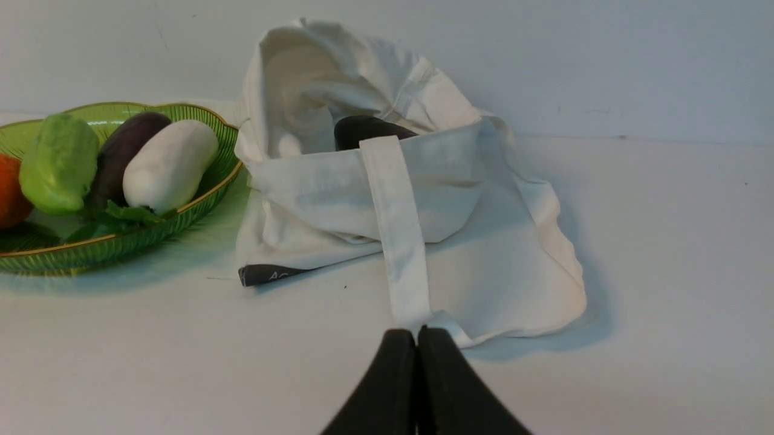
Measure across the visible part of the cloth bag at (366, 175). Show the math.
Actual size ≈ 24.6 cm
Edge pixels: (237, 139), (559, 230)
Apparent size = sqrt((559 - 237)^2 + (230 - 139)^2) = 335 px
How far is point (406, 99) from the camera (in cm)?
49.5
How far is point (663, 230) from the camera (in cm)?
42.3
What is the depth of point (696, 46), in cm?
49.3
